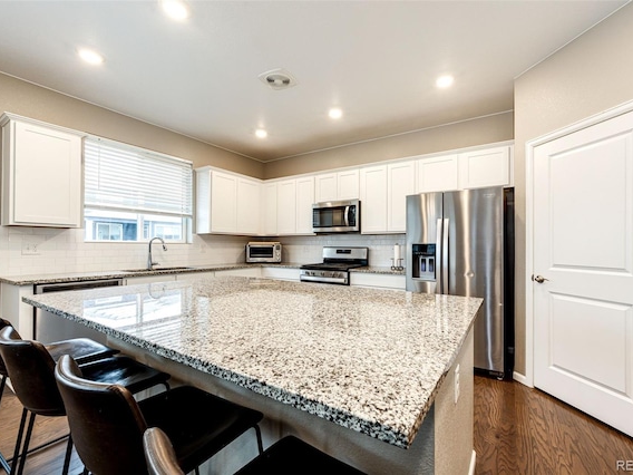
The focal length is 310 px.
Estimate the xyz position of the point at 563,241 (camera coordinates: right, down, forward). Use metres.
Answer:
(1.87, 0.03, 2.24)

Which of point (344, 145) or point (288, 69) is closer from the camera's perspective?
point (288, 69)

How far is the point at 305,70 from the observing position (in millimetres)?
2710

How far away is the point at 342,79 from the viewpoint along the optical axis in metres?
2.83

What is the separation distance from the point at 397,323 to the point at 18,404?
299cm

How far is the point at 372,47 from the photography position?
2.35 m

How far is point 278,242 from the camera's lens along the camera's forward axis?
5130mm

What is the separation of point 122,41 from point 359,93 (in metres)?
1.99

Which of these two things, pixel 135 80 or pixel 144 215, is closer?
pixel 135 80

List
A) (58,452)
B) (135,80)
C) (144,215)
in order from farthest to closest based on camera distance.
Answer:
1. (144,215)
2. (135,80)
3. (58,452)

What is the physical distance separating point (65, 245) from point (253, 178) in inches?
98.3

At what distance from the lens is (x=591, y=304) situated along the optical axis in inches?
81.1

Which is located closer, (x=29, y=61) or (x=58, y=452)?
(x=58, y=452)

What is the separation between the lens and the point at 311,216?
14.9 feet

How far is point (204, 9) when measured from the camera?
2.04 metres

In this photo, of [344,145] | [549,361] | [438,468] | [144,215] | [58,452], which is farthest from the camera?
[344,145]

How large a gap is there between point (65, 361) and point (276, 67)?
256 cm

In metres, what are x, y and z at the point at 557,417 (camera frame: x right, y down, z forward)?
(1.66, 1.24, 2.05)

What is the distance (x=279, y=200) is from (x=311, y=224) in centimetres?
75

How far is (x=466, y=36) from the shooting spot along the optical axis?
2184mm

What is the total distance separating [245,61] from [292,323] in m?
2.35

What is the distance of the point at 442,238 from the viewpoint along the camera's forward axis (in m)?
2.99

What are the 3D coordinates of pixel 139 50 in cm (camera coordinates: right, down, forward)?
(-136, -145, 247)
